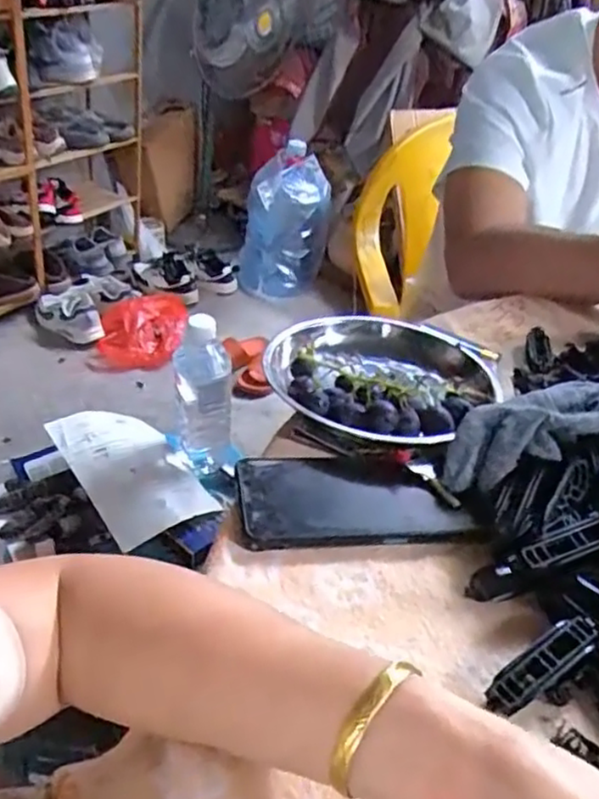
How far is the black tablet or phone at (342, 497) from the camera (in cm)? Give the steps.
Edges: (238, 513), (471, 513)
Actual size across the line of sight ≈ 15.5 cm
Size in the image = 471 - 238 = 233 px
Focal length ≈ 680 px
Depth = focal length * actual size / size in the image = 680 * 15.5 / 233 = 45.2 cm
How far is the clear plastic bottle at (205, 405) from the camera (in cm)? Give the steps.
Edges: (195, 313), (209, 474)
Actual size across the line of sight ≈ 19.2 cm
Size in the image = sqrt((209 - 195)^2 + (474 - 313)^2) = 162 px
Depth = focal length * actual size / size in the image = 680 * 19.2 / 162 = 80.6 cm
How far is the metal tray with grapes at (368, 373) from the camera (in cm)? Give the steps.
Edges: (262, 359), (503, 399)
Actual size across the line of sight ≈ 19.4 cm
Size in the image = sqrt((503 - 262)^2 + (399 - 359)^2) = 244 px
Depth = focal length * actual size / size in the image = 680 * 19.4 / 244 = 54.1 cm
